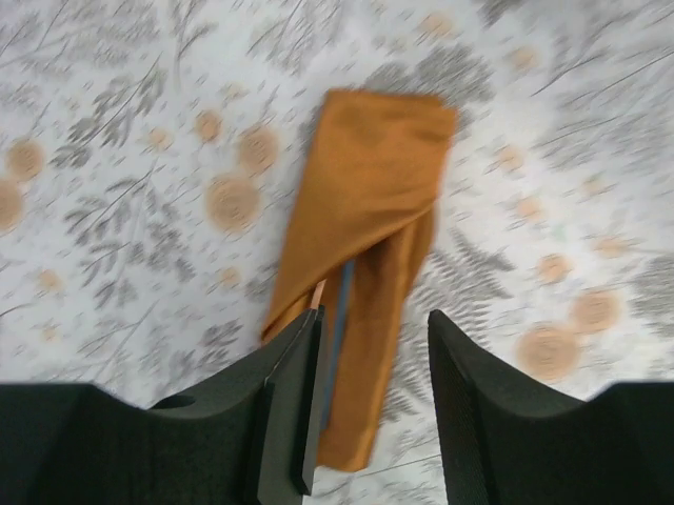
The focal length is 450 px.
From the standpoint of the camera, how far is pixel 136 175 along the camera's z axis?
13.19 inches

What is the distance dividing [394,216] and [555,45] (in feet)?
0.480

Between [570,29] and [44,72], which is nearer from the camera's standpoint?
[570,29]

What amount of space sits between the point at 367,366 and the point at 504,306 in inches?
3.92

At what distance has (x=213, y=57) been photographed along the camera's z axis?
31.5 centimetres

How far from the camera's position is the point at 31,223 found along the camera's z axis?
0.357 metres

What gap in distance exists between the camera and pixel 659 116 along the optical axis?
0.260 m

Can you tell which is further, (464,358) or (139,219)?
(139,219)

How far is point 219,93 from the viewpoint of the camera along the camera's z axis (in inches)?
12.45

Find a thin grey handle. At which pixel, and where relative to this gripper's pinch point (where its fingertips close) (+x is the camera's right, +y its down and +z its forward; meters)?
(338,316), offset (-0.011, 0.022, 0.152)

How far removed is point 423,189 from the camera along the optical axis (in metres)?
0.274

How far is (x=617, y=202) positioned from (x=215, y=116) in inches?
10.68

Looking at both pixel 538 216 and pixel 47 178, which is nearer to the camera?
pixel 538 216

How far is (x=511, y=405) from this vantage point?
0.066 meters

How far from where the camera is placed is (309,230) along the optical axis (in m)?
0.293

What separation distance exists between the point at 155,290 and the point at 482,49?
0.279 meters

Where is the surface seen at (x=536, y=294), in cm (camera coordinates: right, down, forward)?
(13.1, 2.7, 28.6)

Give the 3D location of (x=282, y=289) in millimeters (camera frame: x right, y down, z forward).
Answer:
(-35, 25, 303)
